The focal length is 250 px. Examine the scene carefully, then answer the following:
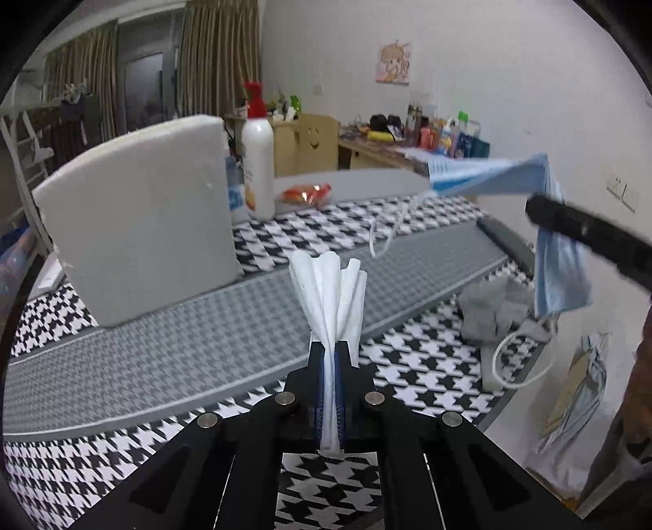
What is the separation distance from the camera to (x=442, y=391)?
17.3cm

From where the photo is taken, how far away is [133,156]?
0.392 ft

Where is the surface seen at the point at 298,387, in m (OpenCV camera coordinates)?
(-0.011, 0.039, 0.088)

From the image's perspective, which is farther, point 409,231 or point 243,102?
point 243,102

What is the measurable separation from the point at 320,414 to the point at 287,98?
121.12 inches

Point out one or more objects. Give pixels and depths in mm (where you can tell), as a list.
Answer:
- foam box (138, 220): 150 mm
- blue mask (558, 261)
- white bottle (257, 163): 290 mm
- houndstooth cloth (428, 358): 197 mm
- white mask (331, 293): 133 mm

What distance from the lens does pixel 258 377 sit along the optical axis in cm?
17.5

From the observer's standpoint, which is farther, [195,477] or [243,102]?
[243,102]

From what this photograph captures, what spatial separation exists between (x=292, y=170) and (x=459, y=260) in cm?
174.1

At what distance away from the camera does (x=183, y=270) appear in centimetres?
20.3

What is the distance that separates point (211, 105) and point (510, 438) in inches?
154.55

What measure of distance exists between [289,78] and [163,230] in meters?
2.942

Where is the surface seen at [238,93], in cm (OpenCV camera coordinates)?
(-125.7, -266.5, 260.8)

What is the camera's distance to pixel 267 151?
11.17 inches

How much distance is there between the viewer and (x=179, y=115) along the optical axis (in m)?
2.366

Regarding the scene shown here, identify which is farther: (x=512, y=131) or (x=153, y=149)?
(x=512, y=131)

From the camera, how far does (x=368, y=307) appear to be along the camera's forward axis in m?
0.238

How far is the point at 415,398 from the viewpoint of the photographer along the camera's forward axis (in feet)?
0.556
